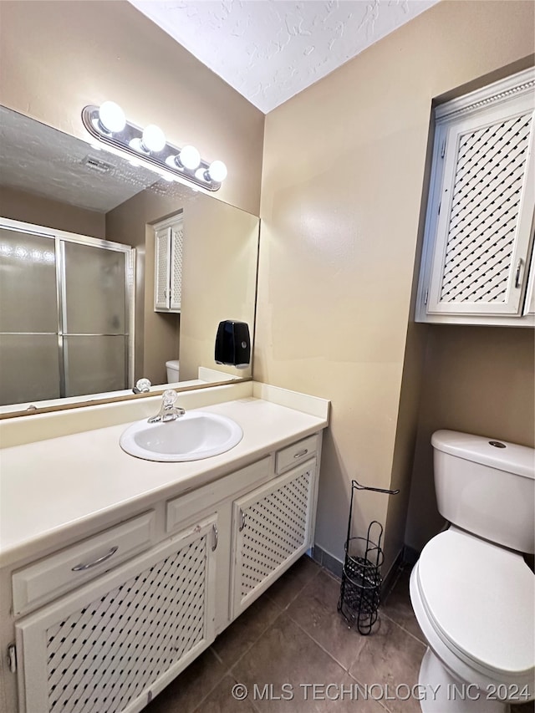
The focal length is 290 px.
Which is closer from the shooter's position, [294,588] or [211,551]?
[211,551]

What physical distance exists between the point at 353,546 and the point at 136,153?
1.99 metres

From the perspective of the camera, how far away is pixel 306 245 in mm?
1469

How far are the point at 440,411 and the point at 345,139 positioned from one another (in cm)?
135

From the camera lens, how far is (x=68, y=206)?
3.52ft

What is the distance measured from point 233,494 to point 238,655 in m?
0.65

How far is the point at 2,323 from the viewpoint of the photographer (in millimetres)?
991

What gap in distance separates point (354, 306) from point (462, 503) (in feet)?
3.03

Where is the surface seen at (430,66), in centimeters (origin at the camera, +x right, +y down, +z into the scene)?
(60, -108, 107)

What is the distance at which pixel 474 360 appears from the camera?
1.31 meters

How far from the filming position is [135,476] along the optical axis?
83 centimetres

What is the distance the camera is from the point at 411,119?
1120 millimetres

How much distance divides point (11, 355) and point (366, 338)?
4.50 ft

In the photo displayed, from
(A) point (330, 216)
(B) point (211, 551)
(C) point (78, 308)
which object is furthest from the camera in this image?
(A) point (330, 216)

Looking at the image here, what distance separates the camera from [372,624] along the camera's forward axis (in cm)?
123

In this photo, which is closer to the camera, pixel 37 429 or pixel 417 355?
pixel 37 429

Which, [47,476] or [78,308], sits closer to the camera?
[47,476]

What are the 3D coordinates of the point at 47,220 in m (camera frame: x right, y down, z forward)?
(-0.79, -0.49, 1.04)

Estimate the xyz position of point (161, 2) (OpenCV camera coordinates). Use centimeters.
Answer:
(-40, -133, 108)

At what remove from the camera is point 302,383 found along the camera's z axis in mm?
1527

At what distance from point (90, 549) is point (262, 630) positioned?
0.93 m

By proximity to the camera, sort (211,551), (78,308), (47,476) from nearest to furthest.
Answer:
(47,476) → (211,551) → (78,308)

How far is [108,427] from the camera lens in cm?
119
